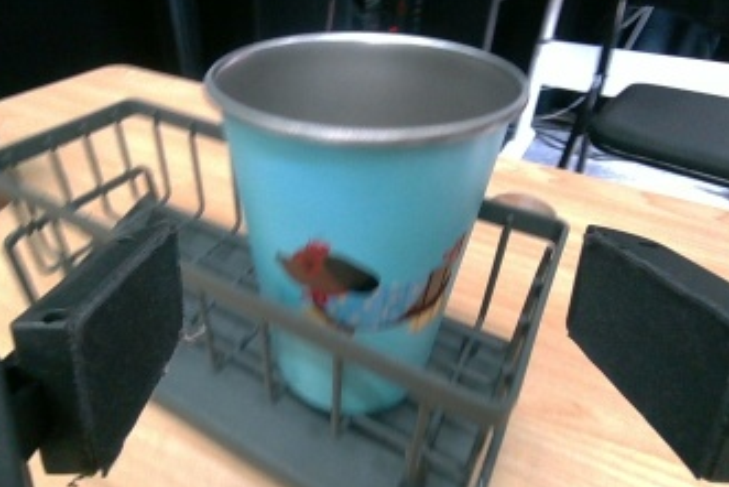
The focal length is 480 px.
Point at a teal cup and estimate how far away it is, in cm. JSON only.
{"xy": [368, 115], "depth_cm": 17.0}
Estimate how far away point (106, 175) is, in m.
0.400
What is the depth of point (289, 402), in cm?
20.6
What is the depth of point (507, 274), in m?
0.303
